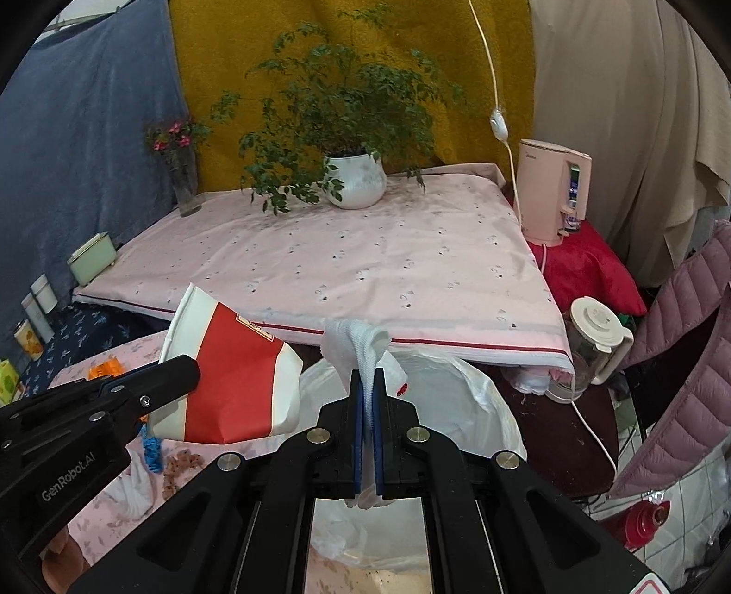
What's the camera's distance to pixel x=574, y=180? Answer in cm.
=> ~47.4cm
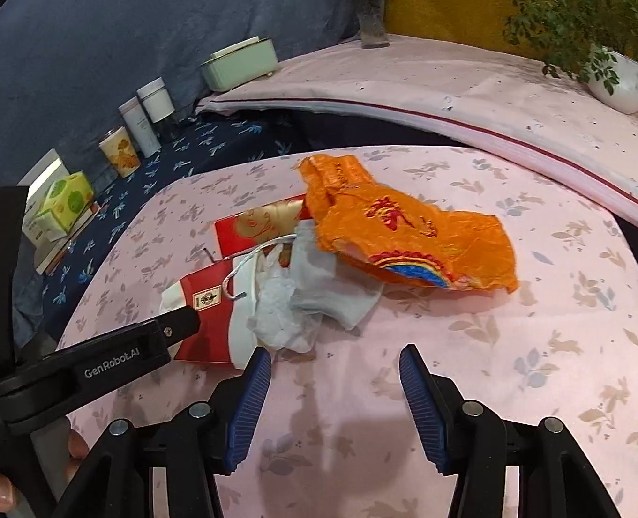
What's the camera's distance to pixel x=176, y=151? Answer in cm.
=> ~64.6cm
